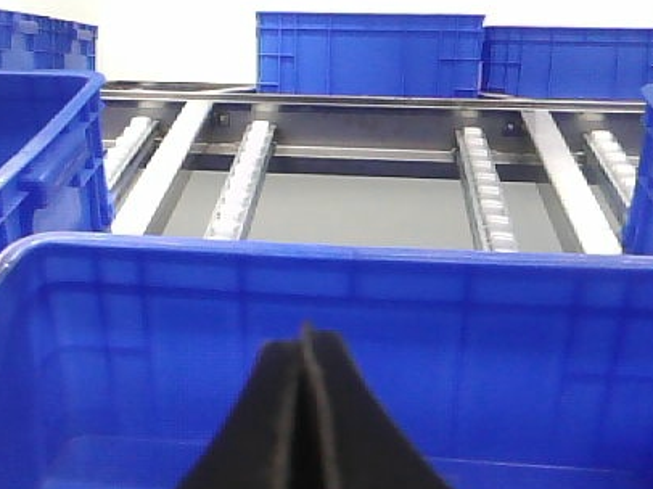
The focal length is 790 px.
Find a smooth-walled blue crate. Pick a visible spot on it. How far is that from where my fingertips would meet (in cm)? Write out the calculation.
Where the fingertips would meet: pixel (301, 395), depth ≈ 11.7 cm
Smooth-walled blue crate: pixel (343, 53), depth ≈ 140.4 cm
Ahead = object depth - fingertip depth = 140.4 - 11.7 = 128.7 cm
Right of the fingertips ≈ 8.1 cm
Down from the fingertips ≈ -25.9 cm
Total distance = sqrt(ahead^2 + right^2 + down^2) = sqrt(128.7^2 + 8.1^2 + (-25.9)^2) = 131.5 cm
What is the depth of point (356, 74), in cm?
141.5
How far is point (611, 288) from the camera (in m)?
0.461
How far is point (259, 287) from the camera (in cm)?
48.4
